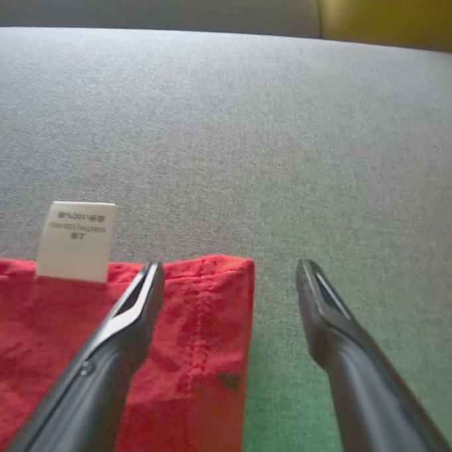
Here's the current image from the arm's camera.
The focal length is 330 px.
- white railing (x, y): White railing not found.
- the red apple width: Not in the image.
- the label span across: 28 millimeters.
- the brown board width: Not in this picture.
